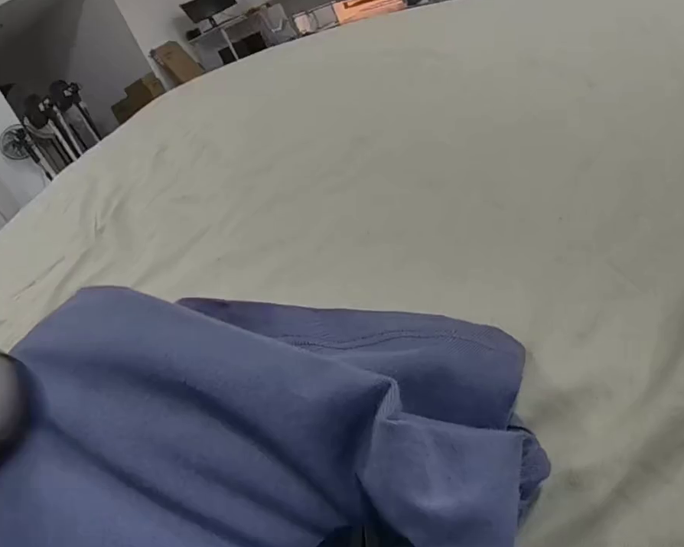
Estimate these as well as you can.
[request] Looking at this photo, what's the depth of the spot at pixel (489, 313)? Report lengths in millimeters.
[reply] 146
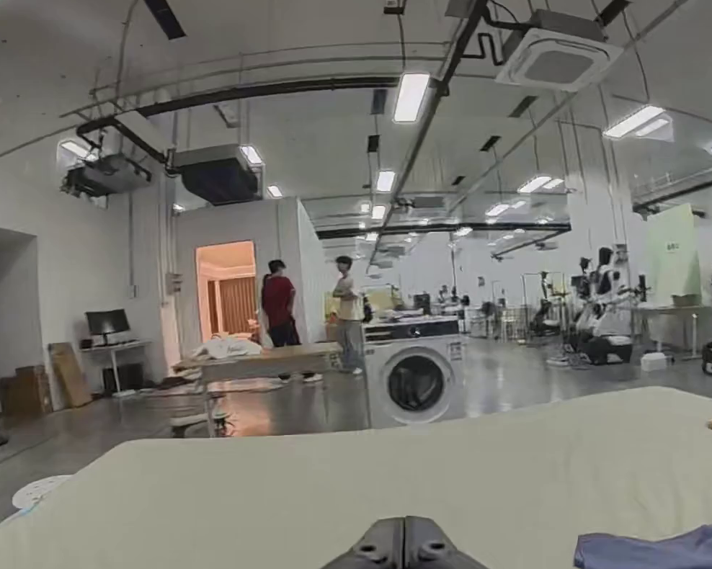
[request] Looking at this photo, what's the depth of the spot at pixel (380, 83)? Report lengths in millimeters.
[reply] 4903
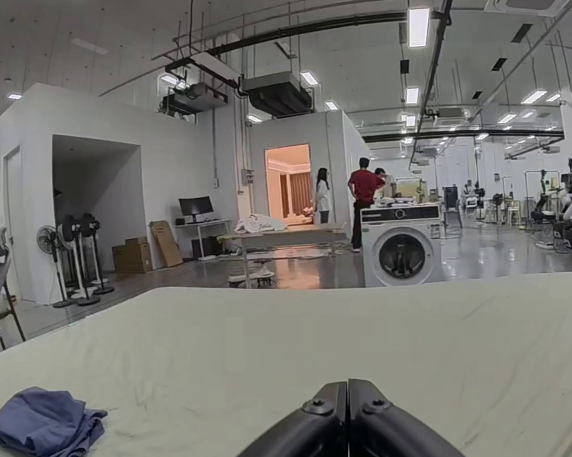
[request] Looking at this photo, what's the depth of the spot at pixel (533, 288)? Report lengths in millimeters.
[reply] 857
